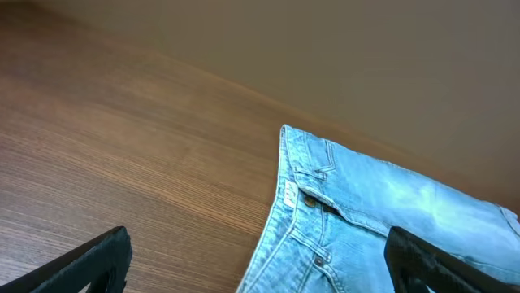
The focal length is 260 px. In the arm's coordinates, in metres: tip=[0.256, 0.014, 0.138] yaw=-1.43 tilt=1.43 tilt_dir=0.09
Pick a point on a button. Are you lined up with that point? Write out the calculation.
Button: pixel (309, 200)
Spot straight below the gripper: below the image
Gap right in the image ≈ 0.127 m
Gap up in the image ≈ 0.192 m
Image right, in the arm's axes = (cos(yaw), sin(yaw)) = (cos(-1.43), sin(-1.43)) = (0.140, -0.990)
Image up, in the arm's axes = (-sin(yaw), cos(yaw)) = (0.990, 0.140)
Move = gap right × image right + gap up × image up = 0.127 × (0.140, -0.990) + 0.192 × (0.990, 0.140) = (0.208, -0.099) m
Goal = tip + move = (0.256, 0.014) + (0.208, -0.099) = (0.464, -0.085) m
Length of the move = √(0.208² + (-0.099)²) = 0.230 m
Lined up (within 0.02 m)? 0.230 ≥ 0.02, so no
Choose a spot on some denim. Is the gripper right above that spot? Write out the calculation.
Denim: pixel (320, 251)
Spot straight below the gripper: below the image
Gap right in the image ≈ 0.124 m
Gap up in the image ≈ 0.112 m
Image right, in the arm's axes = (cos(yaw), sin(yaw)) = (cos(-1.43), sin(-1.43)) = (0.140, -0.990)
Image up, in the arm's axes = (-sin(yaw), cos(yaw)) = (0.990, 0.140)
Move = gap right × image right + gap up × image up = 0.124 × (0.140, -0.990) + 0.112 × (0.990, 0.140) = (0.128, -0.107) m
Goal = tip + move = (0.256, 0.014) + (0.128, -0.107) = (0.384, -0.093) m
Length of the move = √(0.128² + (-0.107)²) = 0.167 m
Lined up (within 0.02 m)? 0.167 ≥ 0.02, so no
